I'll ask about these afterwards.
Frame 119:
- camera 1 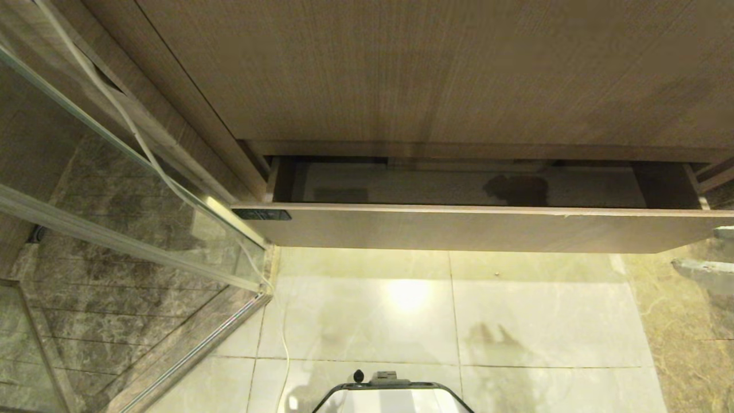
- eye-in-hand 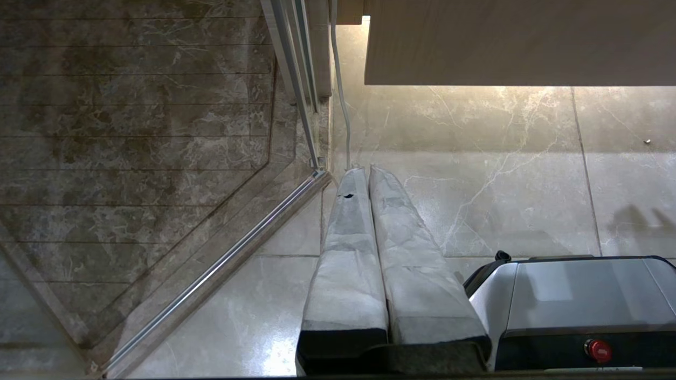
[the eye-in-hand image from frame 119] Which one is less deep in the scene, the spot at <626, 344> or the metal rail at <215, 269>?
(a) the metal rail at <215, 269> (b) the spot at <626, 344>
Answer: b
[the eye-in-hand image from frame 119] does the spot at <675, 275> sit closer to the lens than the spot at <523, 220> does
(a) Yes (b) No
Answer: a
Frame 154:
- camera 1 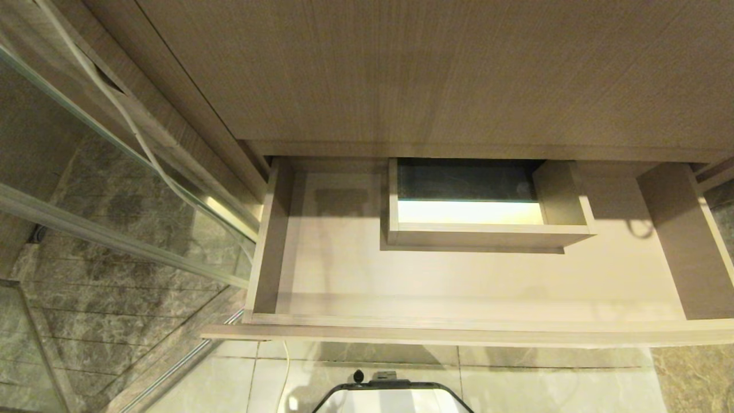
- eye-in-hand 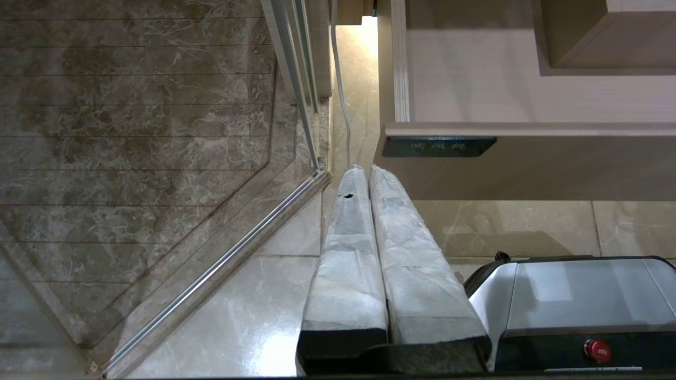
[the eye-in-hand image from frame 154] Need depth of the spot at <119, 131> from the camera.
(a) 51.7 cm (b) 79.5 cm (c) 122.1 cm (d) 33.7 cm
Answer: b
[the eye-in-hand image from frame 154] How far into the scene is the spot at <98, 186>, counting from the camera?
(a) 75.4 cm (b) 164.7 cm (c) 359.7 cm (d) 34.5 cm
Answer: a
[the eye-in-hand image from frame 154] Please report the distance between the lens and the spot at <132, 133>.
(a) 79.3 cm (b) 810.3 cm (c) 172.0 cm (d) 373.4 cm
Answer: a
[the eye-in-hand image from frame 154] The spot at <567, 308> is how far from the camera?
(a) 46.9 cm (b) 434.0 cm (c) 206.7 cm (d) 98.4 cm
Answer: a
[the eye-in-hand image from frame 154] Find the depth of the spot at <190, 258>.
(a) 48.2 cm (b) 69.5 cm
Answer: b
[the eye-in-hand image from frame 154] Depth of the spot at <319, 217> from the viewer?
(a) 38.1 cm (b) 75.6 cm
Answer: b
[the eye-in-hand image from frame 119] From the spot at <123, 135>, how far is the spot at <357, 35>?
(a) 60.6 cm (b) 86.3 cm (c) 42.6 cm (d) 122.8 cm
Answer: a
